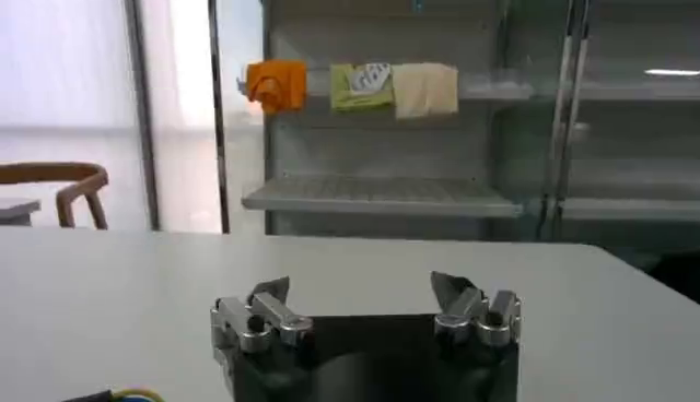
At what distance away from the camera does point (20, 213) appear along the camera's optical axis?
813 millimetres

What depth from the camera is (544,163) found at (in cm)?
101.9

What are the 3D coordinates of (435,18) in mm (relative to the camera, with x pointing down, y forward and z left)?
(-727, 1379, -312)

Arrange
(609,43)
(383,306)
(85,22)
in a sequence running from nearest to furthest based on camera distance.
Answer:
(383,306) → (609,43) → (85,22)

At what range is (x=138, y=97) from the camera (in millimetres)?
1731

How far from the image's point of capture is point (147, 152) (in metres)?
1.789

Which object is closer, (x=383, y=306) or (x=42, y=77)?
(x=383, y=306)

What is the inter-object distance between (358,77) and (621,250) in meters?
1.135

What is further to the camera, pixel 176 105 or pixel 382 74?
pixel 176 105

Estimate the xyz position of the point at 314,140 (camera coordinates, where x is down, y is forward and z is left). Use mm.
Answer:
(-276, 1486, 163)

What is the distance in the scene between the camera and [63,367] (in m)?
0.295

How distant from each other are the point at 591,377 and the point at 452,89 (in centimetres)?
91.6

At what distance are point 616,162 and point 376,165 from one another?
2.982 feet

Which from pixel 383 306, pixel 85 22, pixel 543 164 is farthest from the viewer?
pixel 85 22

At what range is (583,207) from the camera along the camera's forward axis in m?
1.108

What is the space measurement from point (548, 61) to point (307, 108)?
858mm

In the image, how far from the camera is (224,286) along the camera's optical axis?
0.442 m

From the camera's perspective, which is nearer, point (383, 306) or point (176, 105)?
point (383, 306)

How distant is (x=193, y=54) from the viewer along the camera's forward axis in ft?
5.487

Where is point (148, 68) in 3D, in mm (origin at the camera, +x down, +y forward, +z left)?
(-663, 1705, 979)

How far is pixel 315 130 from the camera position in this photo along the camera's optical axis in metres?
1.476

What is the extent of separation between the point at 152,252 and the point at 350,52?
1.154 metres

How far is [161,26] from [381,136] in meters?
1.155
